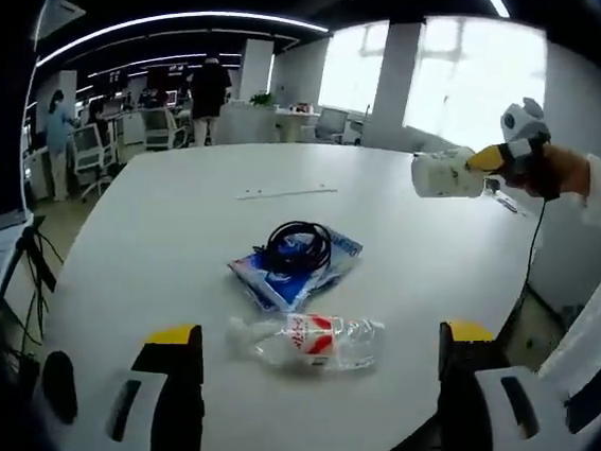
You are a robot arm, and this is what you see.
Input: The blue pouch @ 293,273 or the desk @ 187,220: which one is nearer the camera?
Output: The blue pouch.
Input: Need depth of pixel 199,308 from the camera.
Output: 27.1 centimeters.
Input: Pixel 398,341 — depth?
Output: 25.3 centimeters.
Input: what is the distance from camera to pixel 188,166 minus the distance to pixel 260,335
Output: 48.4 centimeters.
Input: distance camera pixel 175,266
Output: 32.8 centimeters.
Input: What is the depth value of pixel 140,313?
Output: 23.9 centimeters.
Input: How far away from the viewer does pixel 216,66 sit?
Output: 202.2 centimeters.
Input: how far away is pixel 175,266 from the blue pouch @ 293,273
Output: 20.0 centimeters.
